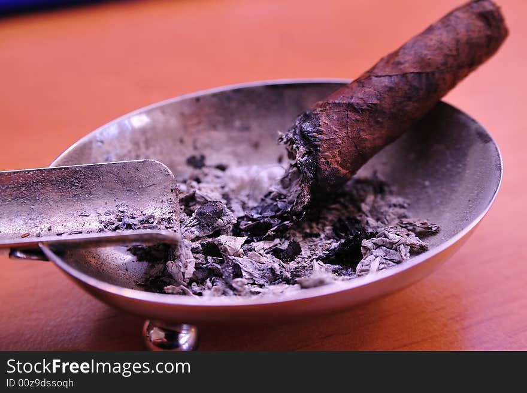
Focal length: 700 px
The distance between the camera and the spot at (x=436, y=77) comes out to 15cm.
From the viewpoint of this photo, the ashtray foot is 13cm away.
In this image, the depth of the spot at (x=24, y=161) is roughly 20cm.
Looking through the camera, the spot at (x=480, y=248) is about 16cm away.
Relative to the camera, the spot at (x=443, y=116) sits at a depth of 16cm.
The spot at (x=436, y=77) and the ashtray foot near (x=169, y=336) sit about 8cm from each other.
